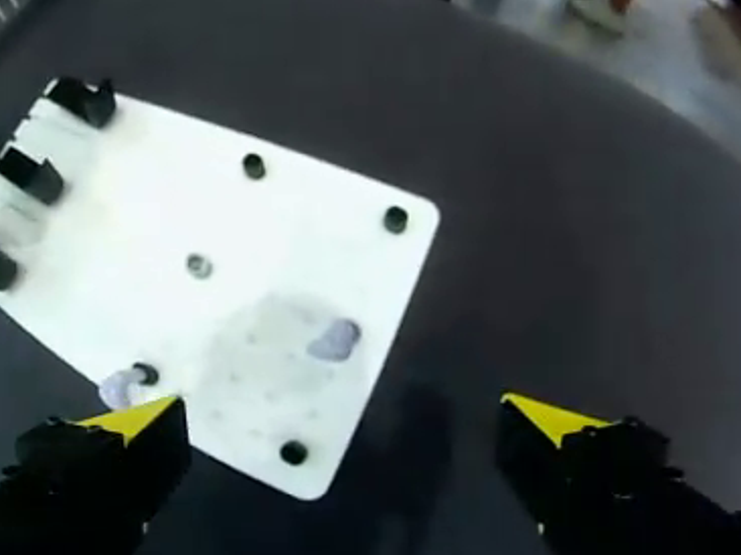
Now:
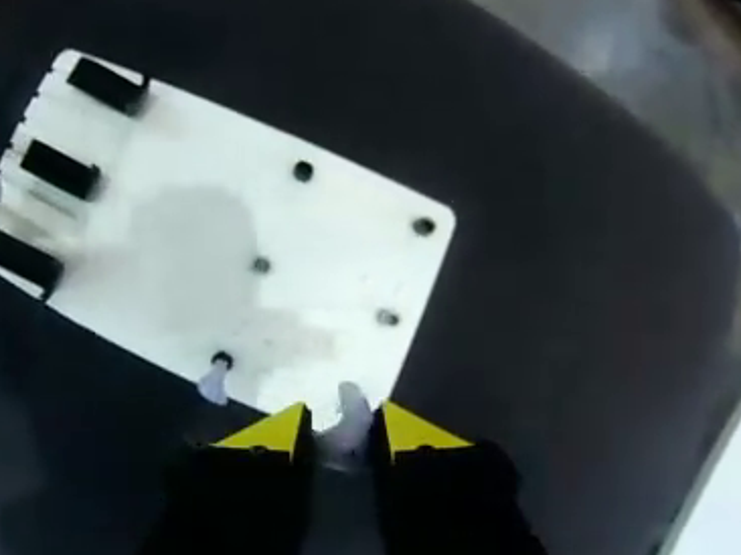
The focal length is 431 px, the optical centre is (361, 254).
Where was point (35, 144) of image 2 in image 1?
[10, 151]
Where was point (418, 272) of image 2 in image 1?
[387, 271]
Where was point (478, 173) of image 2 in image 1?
[467, 164]
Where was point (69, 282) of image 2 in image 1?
[23, 286]
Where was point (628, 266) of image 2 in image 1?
[679, 268]
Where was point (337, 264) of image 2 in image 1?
[286, 266]
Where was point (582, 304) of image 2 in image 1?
[623, 319]
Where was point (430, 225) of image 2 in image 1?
[401, 216]
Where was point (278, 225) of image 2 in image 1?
[223, 223]
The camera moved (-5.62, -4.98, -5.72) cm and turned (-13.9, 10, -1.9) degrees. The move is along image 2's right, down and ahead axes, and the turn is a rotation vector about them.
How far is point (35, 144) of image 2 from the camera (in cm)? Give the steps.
Same point in image 1: (10, 151)
Lens distortion: too large to triangulate
Depth by eye ≈ 19.4 cm
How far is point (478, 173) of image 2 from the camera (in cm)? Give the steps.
Same point in image 1: (467, 164)
Lens distortion: small
Without the rotation = (467, 164) rotated by (13.9, -10, 1.9) degrees = (400, 54)
Shift in y = 54 - 173 = -119 px
Pixels from centre = 54 - 254 = -200 px
Depth = (focal length × move down - pixels from centre × move ahead) / shift = (431 × (-4.98) - (-200) × (-5.72)) / (-119) = (-2146.38 - 1144) / (-119) = -3290.38 / (-119) = 27.7 cm
